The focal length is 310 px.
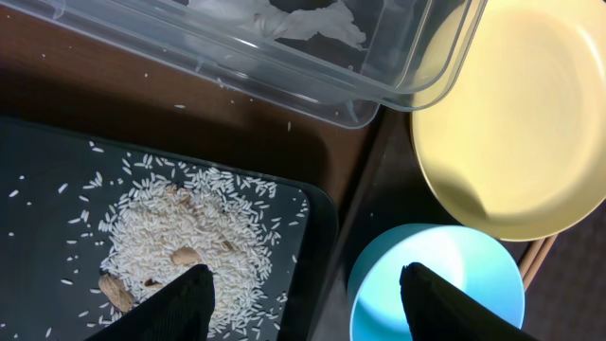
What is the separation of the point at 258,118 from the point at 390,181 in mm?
104

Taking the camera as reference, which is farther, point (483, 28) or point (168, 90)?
point (483, 28)

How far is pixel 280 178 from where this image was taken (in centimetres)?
21.2

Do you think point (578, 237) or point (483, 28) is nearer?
point (483, 28)

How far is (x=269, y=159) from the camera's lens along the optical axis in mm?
212

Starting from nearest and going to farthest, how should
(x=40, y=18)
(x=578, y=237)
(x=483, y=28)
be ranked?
1. (x=40, y=18)
2. (x=483, y=28)
3. (x=578, y=237)

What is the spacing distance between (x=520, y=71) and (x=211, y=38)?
0.732 feet

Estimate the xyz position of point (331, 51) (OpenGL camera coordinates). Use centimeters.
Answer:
(1.7, 7.9, -20.3)

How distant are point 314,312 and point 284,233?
6.1cm

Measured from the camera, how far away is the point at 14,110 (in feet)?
0.60

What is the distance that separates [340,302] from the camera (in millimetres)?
230

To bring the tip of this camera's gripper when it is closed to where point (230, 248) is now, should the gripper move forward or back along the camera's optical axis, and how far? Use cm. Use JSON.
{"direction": "forward", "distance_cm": 11.0}

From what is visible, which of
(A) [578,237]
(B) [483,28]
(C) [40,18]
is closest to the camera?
(C) [40,18]

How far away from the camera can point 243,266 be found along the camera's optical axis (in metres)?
0.21

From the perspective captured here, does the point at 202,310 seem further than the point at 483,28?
No

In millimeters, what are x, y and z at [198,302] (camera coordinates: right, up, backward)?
(-30, -37, -86)

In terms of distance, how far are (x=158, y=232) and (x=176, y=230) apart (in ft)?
0.04

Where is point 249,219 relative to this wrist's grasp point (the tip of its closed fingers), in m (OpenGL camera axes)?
(-0.037, 0.001, -0.116)

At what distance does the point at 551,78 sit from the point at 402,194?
14.7 centimetres

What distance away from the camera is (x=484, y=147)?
23.3 cm

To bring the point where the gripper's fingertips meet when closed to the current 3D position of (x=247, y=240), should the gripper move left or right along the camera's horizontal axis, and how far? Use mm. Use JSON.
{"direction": "left", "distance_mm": 39}

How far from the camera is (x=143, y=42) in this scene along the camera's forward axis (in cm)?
18.8

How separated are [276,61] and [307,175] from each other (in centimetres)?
7.9

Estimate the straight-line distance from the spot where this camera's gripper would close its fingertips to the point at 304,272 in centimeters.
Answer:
13.0

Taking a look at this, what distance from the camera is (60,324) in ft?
0.65

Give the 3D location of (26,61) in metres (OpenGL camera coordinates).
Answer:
(-0.167, 0.066, -0.182)

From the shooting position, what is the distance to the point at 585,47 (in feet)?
0.74
